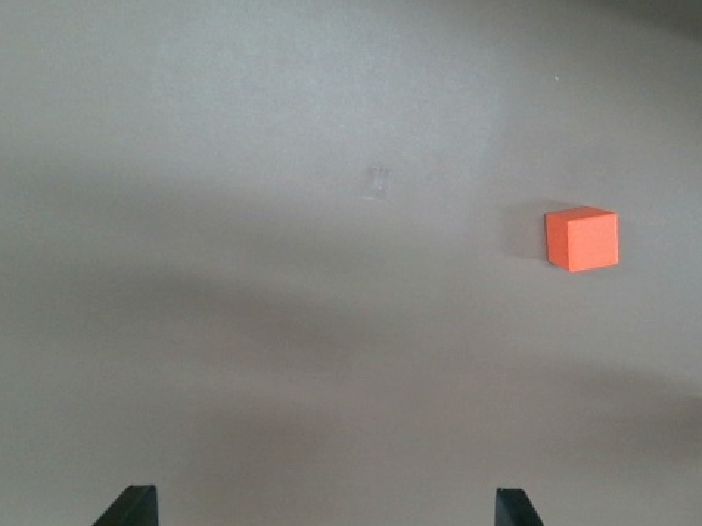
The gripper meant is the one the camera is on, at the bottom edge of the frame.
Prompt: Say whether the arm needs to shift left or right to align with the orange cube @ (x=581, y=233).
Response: Right.

